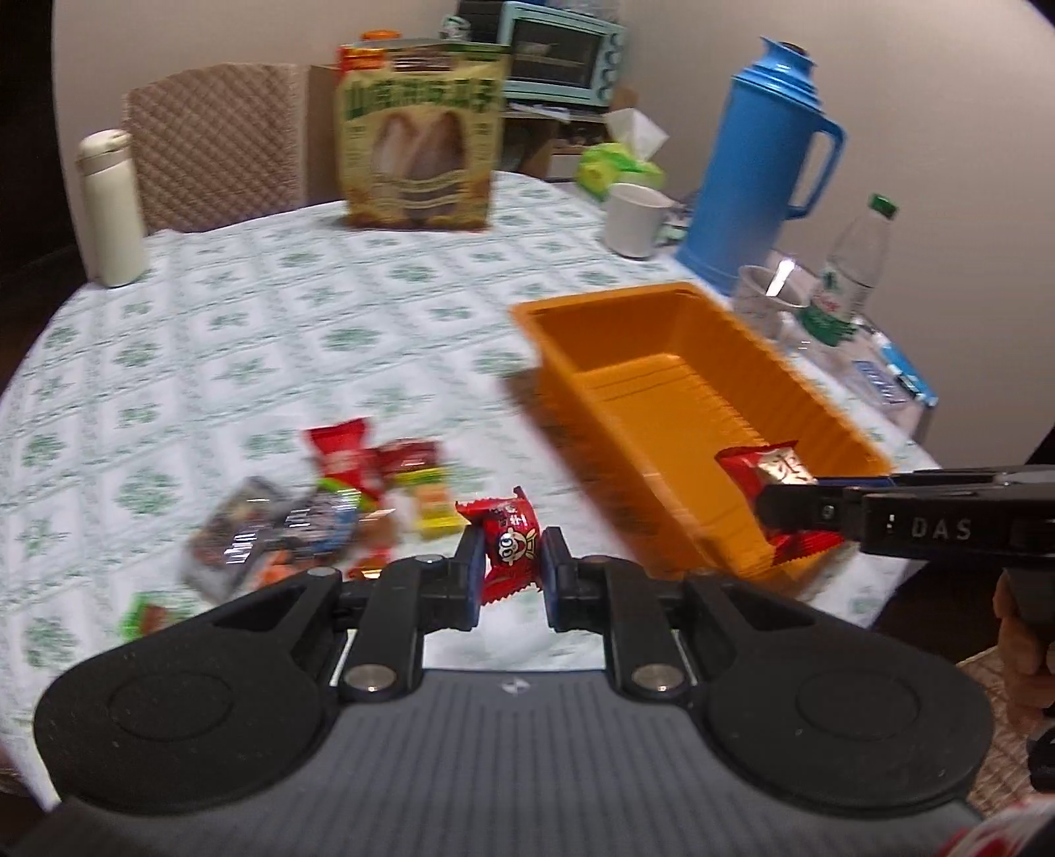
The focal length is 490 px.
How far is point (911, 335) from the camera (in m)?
0.84
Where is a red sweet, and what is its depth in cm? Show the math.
Position in the image: (511, 525)
Edges: (492, 498), (517, 591)
Size in the image = sqrt((517 - 492)**2 + (591 - 498)**2) = 96 px
Real size ~ 3.0 cm
Depth = focal length * real size / size in the image = 490 * 3.0 / 96 = 15.3 cm
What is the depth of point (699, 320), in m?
0.45
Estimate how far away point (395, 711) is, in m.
0.05
